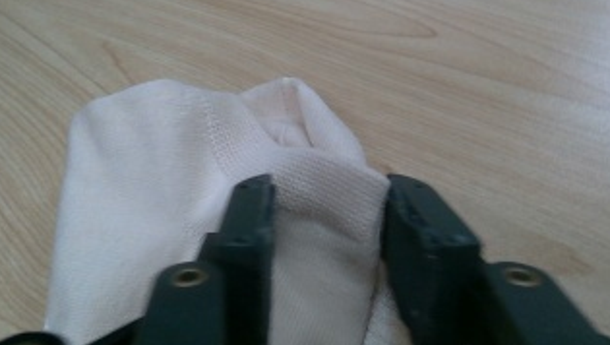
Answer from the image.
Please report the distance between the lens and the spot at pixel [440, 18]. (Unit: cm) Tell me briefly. Estimated at 15.9 centimeters.
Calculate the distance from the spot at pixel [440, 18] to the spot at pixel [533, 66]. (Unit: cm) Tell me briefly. It comes to 3.8 centimeters.
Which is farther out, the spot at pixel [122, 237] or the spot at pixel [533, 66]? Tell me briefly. That's the spot at pixel [533, 66].
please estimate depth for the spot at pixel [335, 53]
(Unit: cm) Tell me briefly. That's 15.7 centimeters.
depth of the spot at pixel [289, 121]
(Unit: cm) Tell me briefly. It's about 11.6 centimeters away.
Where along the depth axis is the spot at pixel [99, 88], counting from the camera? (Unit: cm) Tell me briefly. Estimated at 16.7 centimeters.
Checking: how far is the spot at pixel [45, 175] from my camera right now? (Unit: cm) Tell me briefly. Its depth is about 14.6 centimeters.
